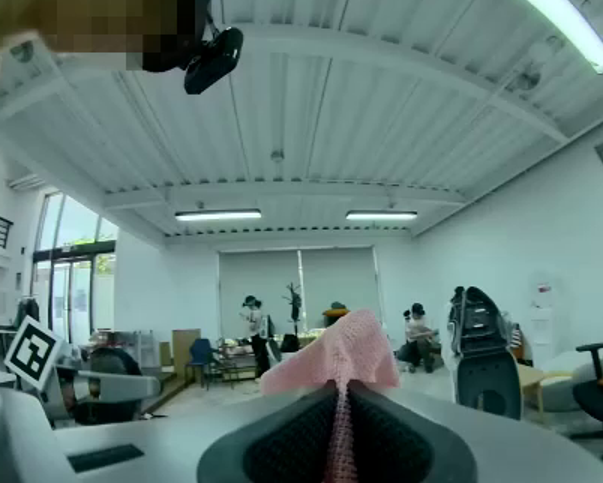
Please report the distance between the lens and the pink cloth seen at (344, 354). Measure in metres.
0.102

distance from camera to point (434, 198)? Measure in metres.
3.178

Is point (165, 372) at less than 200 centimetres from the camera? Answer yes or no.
no

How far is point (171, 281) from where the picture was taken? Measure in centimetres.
405.4

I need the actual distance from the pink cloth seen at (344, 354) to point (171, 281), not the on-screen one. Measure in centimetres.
471.0

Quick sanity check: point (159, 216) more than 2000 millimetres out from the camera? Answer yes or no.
yes

